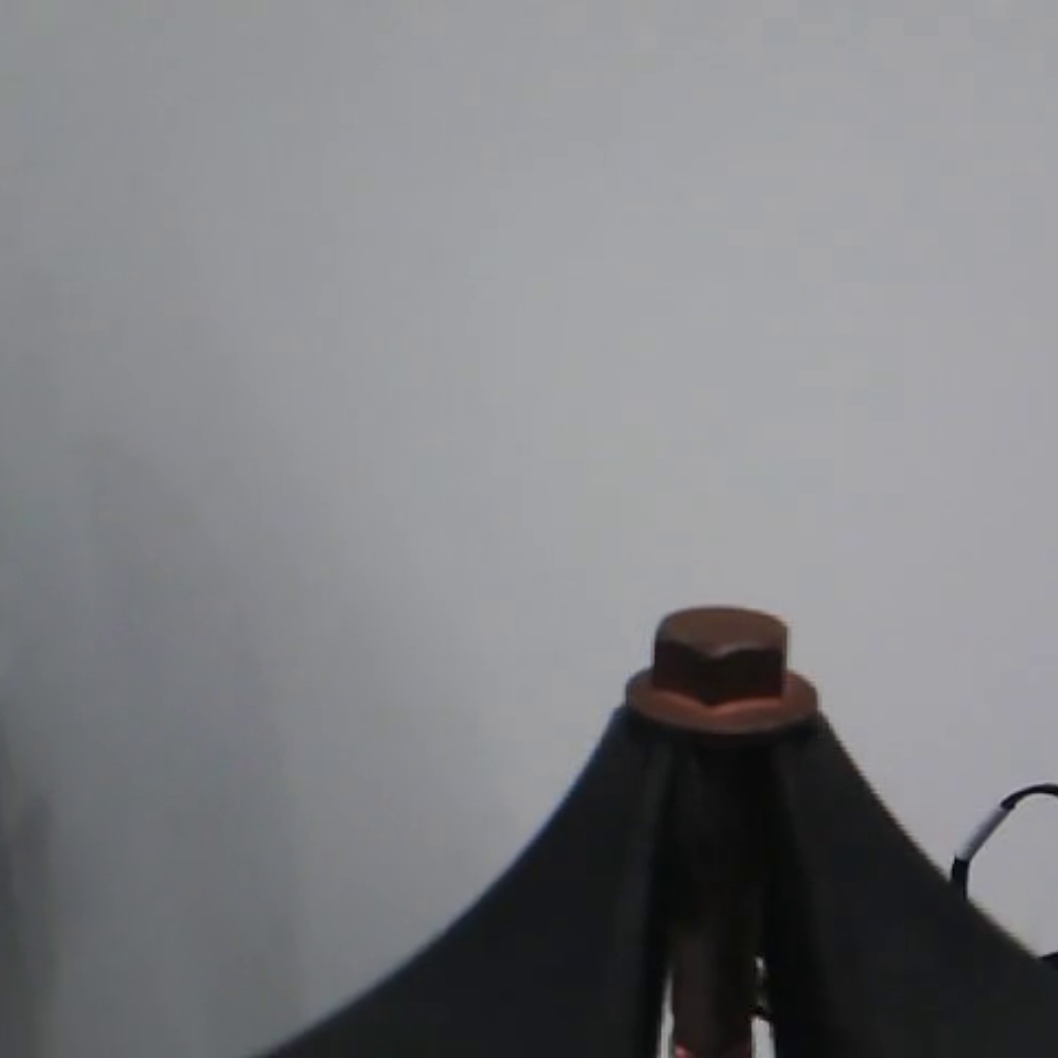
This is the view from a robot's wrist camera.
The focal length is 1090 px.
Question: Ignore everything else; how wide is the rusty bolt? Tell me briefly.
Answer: For the rusty bolt, the width is 0.5in.

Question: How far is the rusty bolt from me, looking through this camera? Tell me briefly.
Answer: From the lens, the rusty bolt is about 4.3in away.

